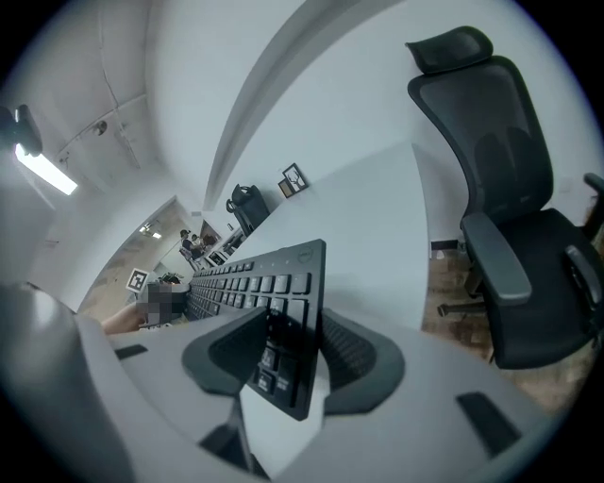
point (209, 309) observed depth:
154 mm
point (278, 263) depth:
119 mm
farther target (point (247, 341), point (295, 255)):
point (295, 255)
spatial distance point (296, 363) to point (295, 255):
80 mm
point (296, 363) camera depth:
79 mm
